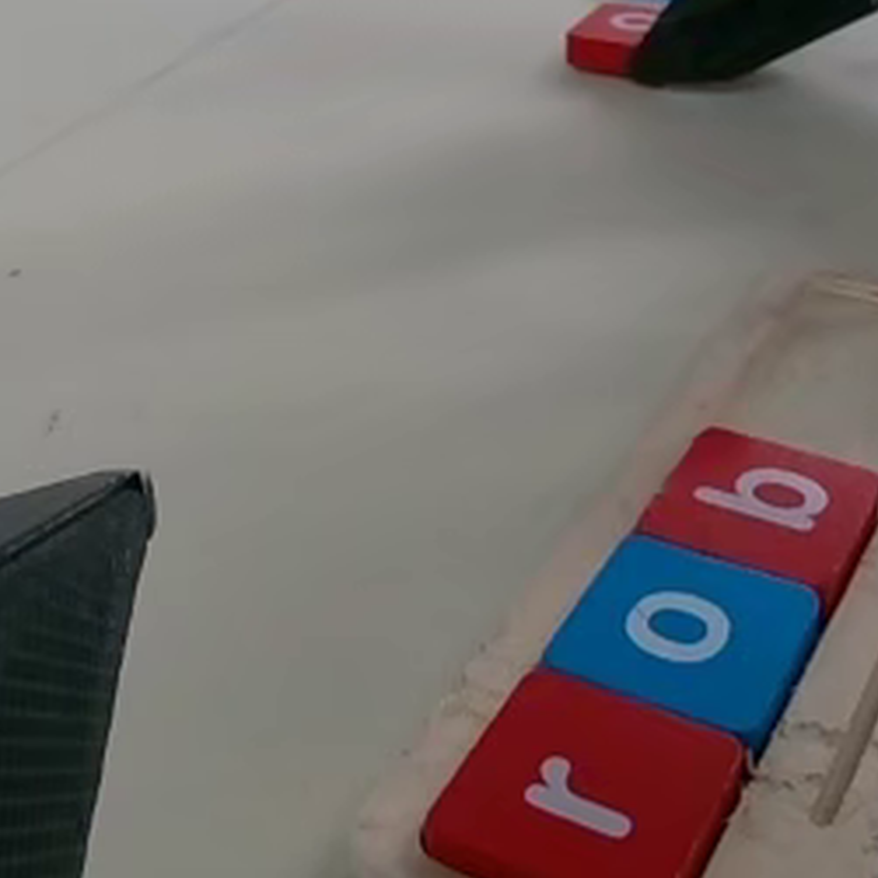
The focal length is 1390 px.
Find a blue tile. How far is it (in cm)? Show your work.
Position in the image: (683, 631)
Endpoints: (588, 590), (795, 675)
Size in pixels = sqrt((795 - 588)^2 + (675 - 590)^2) = 224 px
Actual size: about 3.1 cm
Distance = focal length * actual size / size in pixels = 1390 * 3.1 / 224 = 19.2 cm
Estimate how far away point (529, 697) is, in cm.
17.6
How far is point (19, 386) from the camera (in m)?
0.266
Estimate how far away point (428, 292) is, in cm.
29.3
